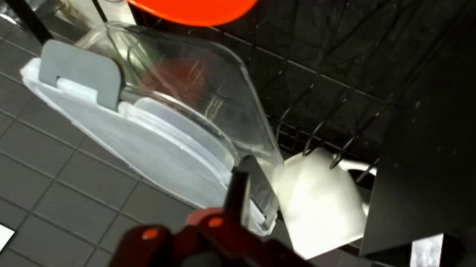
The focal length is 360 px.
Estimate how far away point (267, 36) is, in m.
0.28
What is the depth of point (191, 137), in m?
0.18
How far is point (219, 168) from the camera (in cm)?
19.4
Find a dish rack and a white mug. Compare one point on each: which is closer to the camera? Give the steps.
Dish rack: pixel (338, 37), depth: about 25.4 cm
White mug: pixel (323, 208), depth: about 34.2 cm
Compare the depths: 25.4 < 34.2
Answer: dish rack
